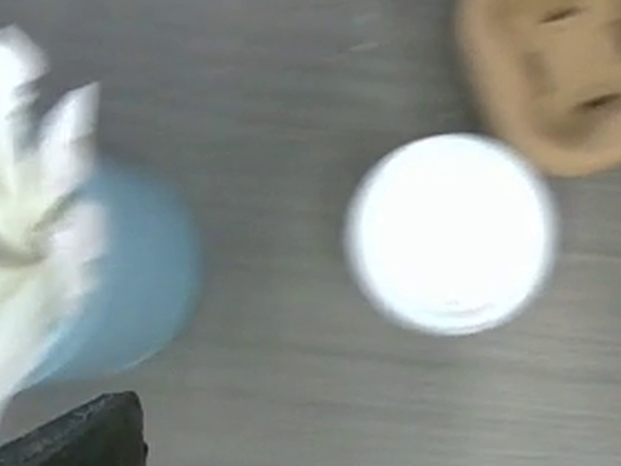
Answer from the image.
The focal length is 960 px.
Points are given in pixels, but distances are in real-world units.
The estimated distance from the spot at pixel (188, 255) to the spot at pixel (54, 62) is five inches.
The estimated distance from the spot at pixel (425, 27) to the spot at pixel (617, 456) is nine inches.
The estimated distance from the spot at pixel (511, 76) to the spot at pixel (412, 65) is three inches.
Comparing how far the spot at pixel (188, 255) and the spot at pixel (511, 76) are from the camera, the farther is the spot at pixel (188, 255).
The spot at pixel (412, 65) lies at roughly nineteen inches from the camera.
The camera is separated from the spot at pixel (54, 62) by twenty inches.
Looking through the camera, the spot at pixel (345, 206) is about nineteen inches away.
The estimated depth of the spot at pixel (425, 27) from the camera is nineteen inches.
